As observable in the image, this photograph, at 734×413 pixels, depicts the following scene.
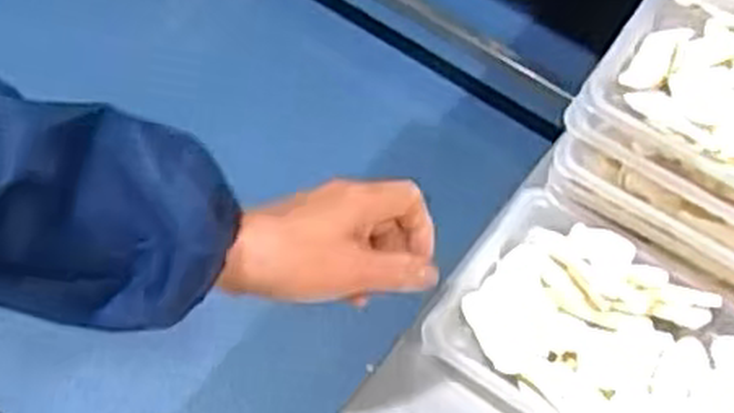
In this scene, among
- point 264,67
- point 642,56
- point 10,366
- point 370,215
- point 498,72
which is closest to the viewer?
point 370,215

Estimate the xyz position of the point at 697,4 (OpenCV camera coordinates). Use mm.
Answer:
(205, -126, 607)

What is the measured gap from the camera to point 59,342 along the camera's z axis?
130.6 cm

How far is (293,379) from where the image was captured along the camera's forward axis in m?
1.326

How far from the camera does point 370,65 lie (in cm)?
174.4

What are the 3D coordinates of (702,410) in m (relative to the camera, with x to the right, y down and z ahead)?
(0.197, 0.120, 0.579)

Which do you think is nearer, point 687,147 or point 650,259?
point 687,147

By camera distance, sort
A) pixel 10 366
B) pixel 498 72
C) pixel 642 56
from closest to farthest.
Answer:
pixel 642 56
pixel 10 366
pixel 498 72

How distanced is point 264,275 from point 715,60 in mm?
302

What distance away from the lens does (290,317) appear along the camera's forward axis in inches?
52.90

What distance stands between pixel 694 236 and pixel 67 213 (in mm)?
368

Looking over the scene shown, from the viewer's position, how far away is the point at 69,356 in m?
1.306

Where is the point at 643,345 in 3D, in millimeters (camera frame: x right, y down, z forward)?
(168, 85, 598)

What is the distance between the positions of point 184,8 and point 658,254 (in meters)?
1.391

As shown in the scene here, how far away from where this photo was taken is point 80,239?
0.442m

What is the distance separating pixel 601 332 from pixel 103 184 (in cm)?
32.3

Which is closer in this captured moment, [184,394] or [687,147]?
[687,147]

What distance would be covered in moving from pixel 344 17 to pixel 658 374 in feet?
4.100

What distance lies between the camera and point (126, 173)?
16.84 inches

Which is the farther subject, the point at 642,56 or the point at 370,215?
the point at 642,56

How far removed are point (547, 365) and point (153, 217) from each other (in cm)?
27.1

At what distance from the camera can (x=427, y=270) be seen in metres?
0.525
